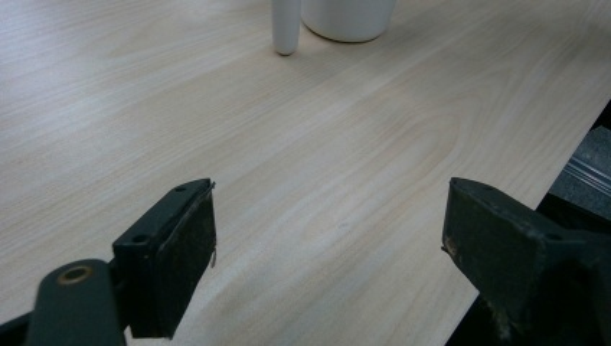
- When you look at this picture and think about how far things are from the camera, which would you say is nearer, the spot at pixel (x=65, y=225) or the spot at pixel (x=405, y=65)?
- the spot at pixel (x=65, y=225)
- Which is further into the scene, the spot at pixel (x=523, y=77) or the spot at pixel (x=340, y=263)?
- the spot at pixel (x=523, y=77)
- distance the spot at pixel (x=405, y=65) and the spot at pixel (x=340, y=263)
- 15.7 centimeters
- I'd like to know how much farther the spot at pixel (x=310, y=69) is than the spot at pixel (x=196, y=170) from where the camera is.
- 5.7 centimeters
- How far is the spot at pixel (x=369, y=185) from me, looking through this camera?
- 15.8 centimeters
